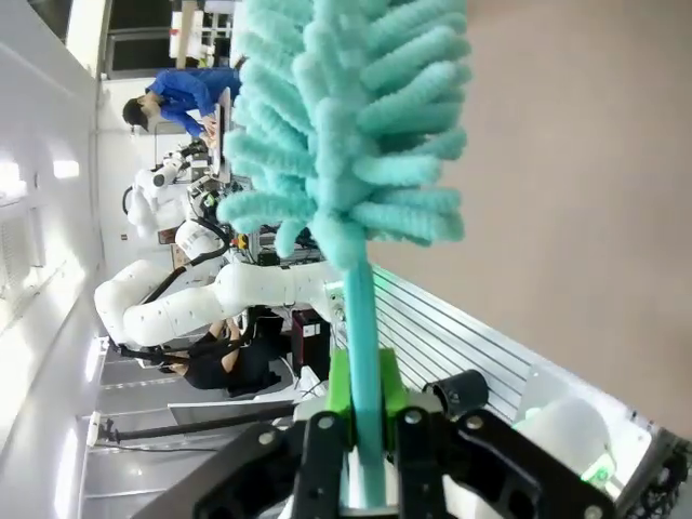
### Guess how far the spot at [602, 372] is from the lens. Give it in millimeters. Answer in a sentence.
The spot at [602, 372] is at a depth of 314 millimetres.

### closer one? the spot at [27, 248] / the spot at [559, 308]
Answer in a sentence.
Looking at the spot at [27, 248] and the spot at [559, 308], what sits nearer the lens is the spot at [559, 308].

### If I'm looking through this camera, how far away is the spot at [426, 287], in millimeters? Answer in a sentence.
The z-distance from the camera to the spot at [426, 287] is 579 millimetres.

